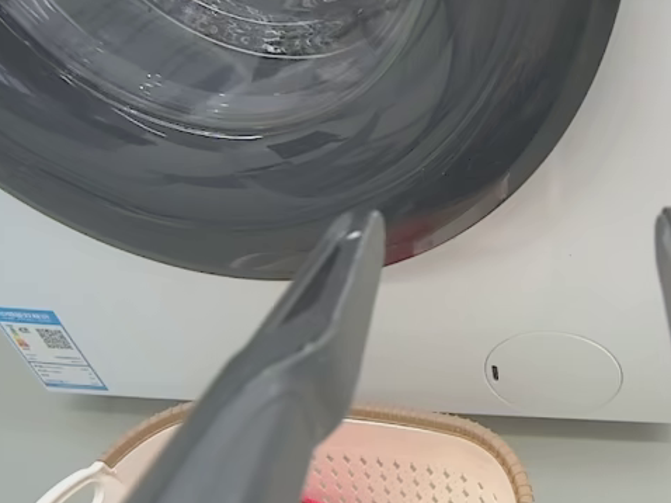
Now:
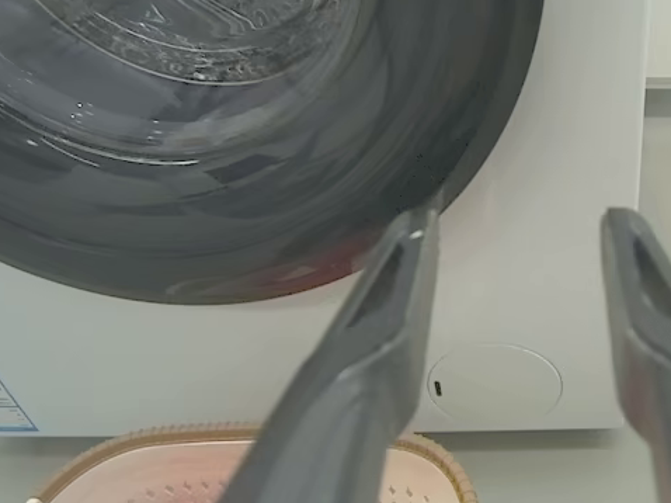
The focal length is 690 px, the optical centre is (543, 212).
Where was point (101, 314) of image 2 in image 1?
[169, 283]
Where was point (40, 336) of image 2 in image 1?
[110, 301]
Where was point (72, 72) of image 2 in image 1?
[143, 43]
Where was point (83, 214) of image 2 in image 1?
[152, 185]
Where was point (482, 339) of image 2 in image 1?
[542, 327]
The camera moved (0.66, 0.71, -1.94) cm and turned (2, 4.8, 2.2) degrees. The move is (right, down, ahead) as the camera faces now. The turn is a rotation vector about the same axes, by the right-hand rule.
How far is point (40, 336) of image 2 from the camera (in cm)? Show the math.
Match in image 1: (110, 301)
Lens distortion: too large to triangulate
Depth by eye ≈ 54.4 cm
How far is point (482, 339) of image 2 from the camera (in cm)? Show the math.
Match in image 1: (542, 327)
Lens distortion: small
With the camera's turn undone = (542, 327) rotated by (-2, -4.8, -2.2) degrees = (489, 353)
Parallax in y = 353 − 339 = 14 px
Pixels from centre = 353 − 212 = 141 px
Depth = (focal length × move down − pixels from centre × move ahead) / parallax = (690 × 0.71 − 141 × (-1.94)) / 14 = (489.9 − (-273.54)) / 14 = 763.44 / 14 = 54.5 cm
